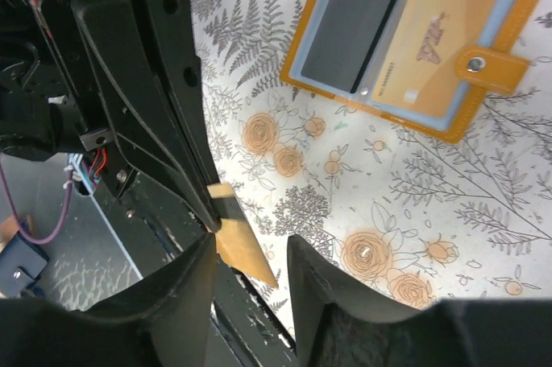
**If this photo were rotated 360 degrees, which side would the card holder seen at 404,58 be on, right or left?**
right

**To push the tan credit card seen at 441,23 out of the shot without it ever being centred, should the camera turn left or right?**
left

